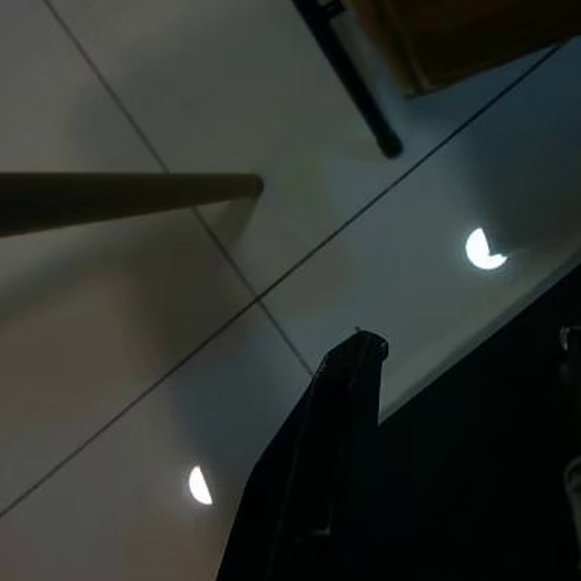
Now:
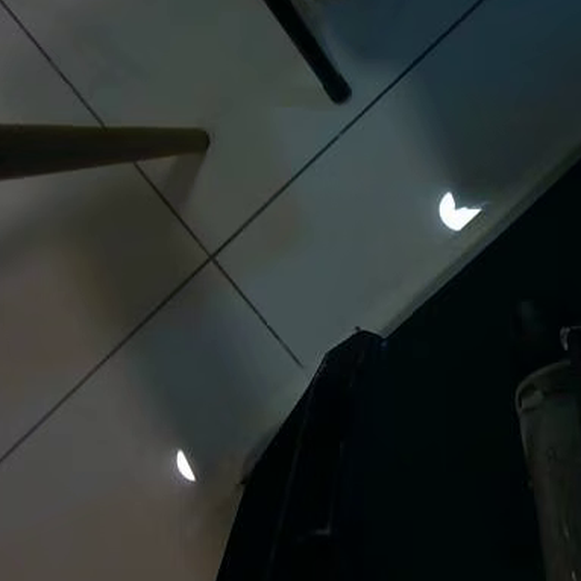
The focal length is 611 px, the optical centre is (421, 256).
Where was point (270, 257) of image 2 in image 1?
[314, 302]
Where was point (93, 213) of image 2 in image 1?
[147, 249]
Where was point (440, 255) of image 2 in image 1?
[481, 311]
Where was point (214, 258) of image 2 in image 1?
[260, 300]
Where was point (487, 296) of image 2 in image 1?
[525, 355]
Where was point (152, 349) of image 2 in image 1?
[193, 385]
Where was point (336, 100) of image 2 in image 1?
[388, 155]
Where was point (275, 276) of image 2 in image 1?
[317, 322]
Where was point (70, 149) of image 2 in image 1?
[141, 198]
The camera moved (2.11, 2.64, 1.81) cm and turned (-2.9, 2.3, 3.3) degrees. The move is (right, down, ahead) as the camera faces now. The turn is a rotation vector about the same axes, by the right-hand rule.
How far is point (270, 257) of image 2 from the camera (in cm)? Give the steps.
In image 1: (314, 302)
Lens distortion: small
Without the rotation = (314, 302) rotated by (2.9, -2.3, -3.3) degrees = (291, 278)
Shift in x = 291 − 270 = 21 px
Pixels from centre = 291 − 421 = -130 px
Depth = (focal length × move right − pixels from centre × move ahead) ÷ shift = (611 × 2.11 − (-130) × 1.81) ÷ 21 = (1289.21 − (-235.3)) ÷ 21 = 1524.51 ÷ 21 = 72.6 cm
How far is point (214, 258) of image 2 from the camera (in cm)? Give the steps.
In image 1: (260, 300)
Lens distortion: small
Without the rotation = (260, 300) rotated by (2.9, -2.3, -3.3) degrees = (236, 279)
Shift in x = 236 − 214 = 22 px
Pixels from centre = 236 − 421 = -185 px
Depth = (focal length × move right − pixels from centre × move ahead) ÷ shift = (611 × 2.11 − (-185) × 1.81) ÷ 22 = (1289.21 − (-334.85)) ÷ 22 = 1624.06 ÷ 22 = 73.8 cm
